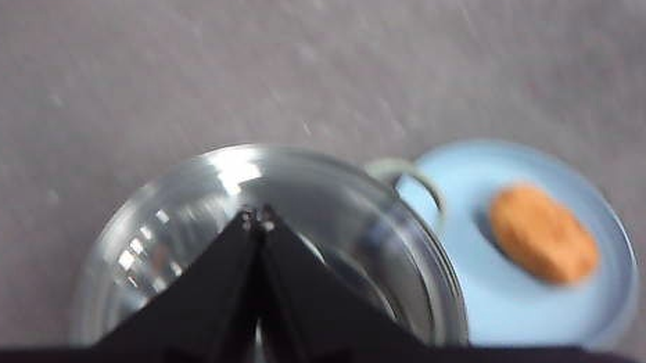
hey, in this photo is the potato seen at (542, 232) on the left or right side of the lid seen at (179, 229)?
right
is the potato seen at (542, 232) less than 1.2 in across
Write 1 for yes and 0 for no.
0
